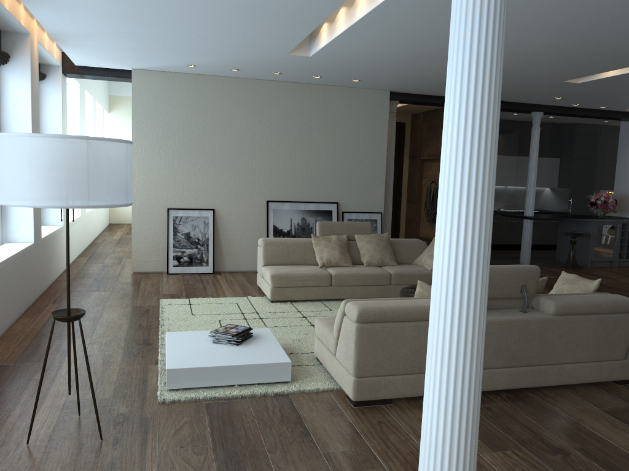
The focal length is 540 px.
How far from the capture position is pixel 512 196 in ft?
43.7

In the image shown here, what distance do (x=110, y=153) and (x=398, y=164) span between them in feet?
32.9

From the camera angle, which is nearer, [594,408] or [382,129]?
[594,408]

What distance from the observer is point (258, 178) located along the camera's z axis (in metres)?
8.53

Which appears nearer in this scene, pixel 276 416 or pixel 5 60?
pixel 276 416

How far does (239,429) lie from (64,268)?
5.87 m

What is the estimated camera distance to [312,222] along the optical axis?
8.77 metres

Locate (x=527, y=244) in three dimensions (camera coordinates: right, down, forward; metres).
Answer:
(4.11, 0.17, 10.48)

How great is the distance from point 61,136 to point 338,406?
7.94 ft

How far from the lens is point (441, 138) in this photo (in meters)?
10.9

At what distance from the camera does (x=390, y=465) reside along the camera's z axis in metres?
2.99

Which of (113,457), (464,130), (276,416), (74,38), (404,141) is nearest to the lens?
(464,130)

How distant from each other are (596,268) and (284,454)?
30.2 ft

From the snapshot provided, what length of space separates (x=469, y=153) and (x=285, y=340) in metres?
3.79

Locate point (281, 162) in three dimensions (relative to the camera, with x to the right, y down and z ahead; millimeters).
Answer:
(-528, -1149, 8596)

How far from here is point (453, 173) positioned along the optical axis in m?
1.62

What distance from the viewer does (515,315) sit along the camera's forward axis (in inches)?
160

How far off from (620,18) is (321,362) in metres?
3.85

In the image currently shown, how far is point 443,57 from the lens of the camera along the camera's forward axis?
6370 millimetres

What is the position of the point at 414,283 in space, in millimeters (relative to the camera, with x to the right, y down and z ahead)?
(1283, 612, 7002)

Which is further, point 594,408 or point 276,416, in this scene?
point 594,408

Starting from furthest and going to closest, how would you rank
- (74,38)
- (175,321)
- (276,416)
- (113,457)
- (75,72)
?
(75,72) > (74,38) > (175,321) > (276,416) > (113,457)

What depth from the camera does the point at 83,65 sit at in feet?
25.6
